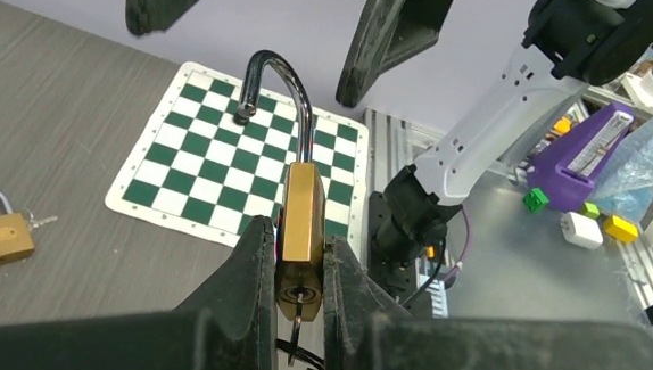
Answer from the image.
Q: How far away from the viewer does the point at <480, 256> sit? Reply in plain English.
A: Relative to the camera, the point at <480, 256> sits at a depth of 0.766m.
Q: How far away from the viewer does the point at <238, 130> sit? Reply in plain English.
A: Relative to the camera, the point at <238, 130> sits at a depth of 0.759m.
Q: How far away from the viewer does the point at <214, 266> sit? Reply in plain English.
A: Relative to the camera, the point at <214, 266> sits at a depth of 0.592m.
